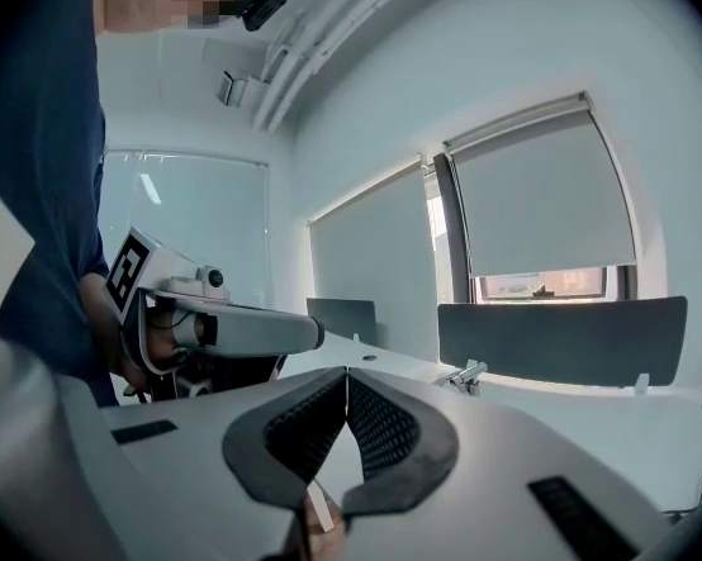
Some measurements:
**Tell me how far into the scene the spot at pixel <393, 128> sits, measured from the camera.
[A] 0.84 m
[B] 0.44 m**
[A] 0.84 m

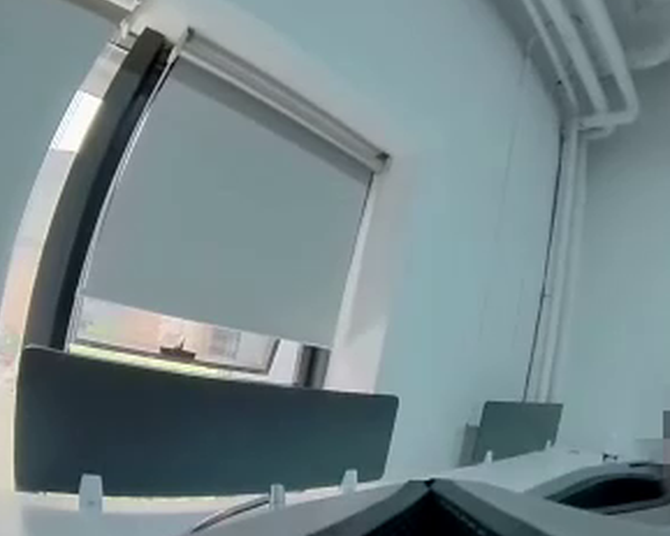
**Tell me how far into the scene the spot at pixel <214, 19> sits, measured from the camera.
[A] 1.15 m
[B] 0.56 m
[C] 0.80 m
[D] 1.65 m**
[C] 0.80 m

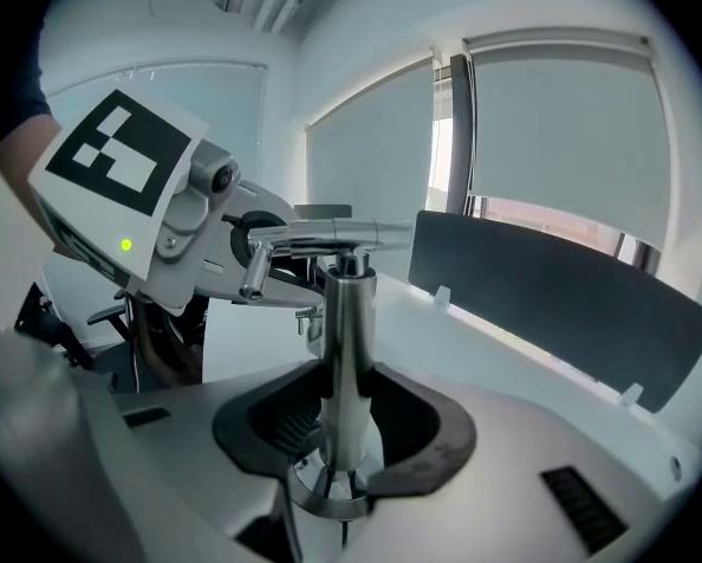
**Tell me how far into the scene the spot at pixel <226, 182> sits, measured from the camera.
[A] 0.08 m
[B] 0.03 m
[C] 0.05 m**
[A] 0.08 m

